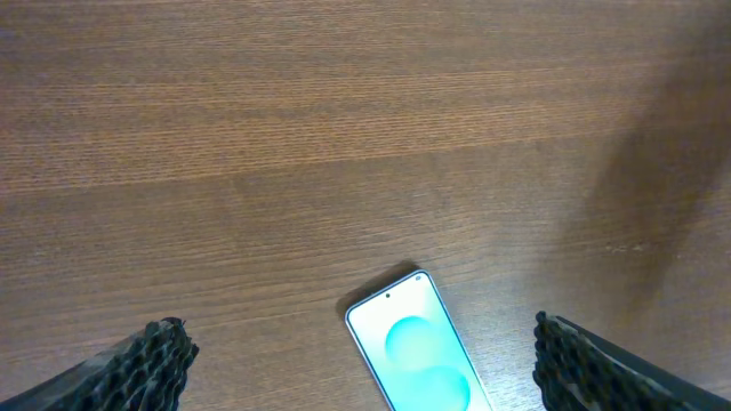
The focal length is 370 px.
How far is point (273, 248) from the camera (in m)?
0.26
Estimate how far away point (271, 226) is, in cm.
26.0
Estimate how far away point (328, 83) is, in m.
0.27
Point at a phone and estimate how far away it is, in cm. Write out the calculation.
Location: (400, 321)
Edges: (375, 378), (458, 337)
Apparent size = sqrt((458 - 375)^2 + (378 - 337)^2) = 93 px
Real size ≈ 6.9 cm
Depth = focal length * real size / apparent size = 370 * 6.9 / 93 = 27.5 cm
